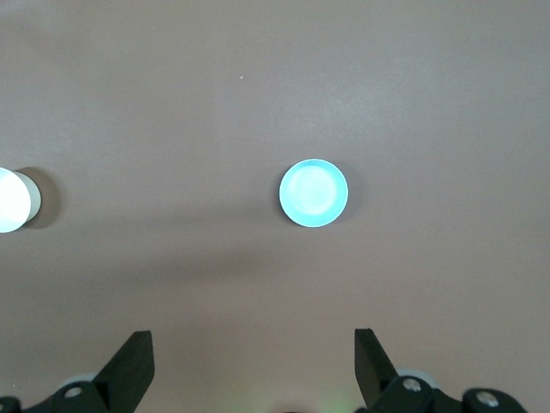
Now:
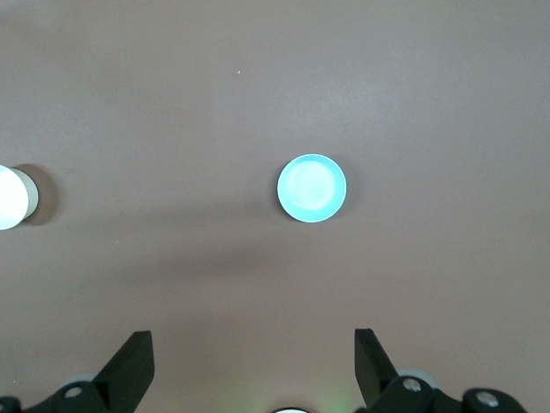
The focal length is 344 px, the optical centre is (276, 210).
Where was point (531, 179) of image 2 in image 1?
[532, 185]
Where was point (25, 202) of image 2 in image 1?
[27, 205]
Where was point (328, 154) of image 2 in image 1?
[329, 159]
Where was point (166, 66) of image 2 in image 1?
[170, 71]
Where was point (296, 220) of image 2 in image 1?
[298, 224]
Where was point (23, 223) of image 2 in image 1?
[25, 226]
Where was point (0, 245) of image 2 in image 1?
[2, 248]
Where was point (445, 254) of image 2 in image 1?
[447, 259]
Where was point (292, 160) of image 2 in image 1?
[294, 165]
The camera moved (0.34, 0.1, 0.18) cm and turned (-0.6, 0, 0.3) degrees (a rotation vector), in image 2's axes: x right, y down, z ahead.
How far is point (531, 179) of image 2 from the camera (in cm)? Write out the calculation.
In image 1: (532, 185)
Lens distortion: small
Corrected for the turn = (532, 185) rotated by (0.6, 0, -0.3) degrees = (532, 180)
Disparity in x = 532 - 531 = 1 px, too small to triangulate
Depth by eye ≈ 62.3 cm
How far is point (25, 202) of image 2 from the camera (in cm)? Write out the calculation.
In image 1: (27, 205)
Lens distortion: small
Corrected for the turn = (27, 205) rotated by (0.6, 0, -0.3) degrees = (27, 203)
Disparity in x = 27 - 25 = 2 px, too small to triangulate
Depth by eye ≈ 60.0 cm
